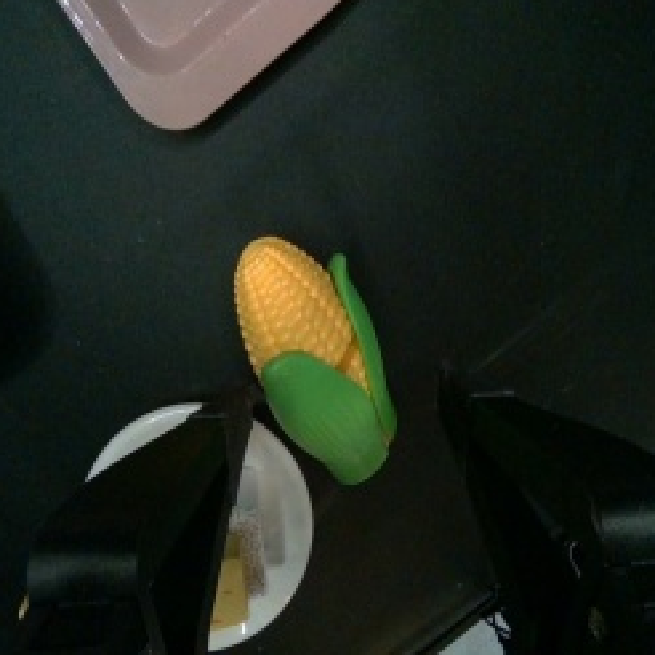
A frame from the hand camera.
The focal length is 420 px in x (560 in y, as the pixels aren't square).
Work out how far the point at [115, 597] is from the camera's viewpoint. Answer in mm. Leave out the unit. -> 70
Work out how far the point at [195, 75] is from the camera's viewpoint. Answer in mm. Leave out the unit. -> 160
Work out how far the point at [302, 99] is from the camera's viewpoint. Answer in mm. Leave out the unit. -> 177
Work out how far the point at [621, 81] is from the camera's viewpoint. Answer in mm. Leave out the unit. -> 193
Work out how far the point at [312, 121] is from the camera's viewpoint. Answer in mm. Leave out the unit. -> 180
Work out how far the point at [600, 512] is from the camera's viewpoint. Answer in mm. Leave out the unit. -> 71
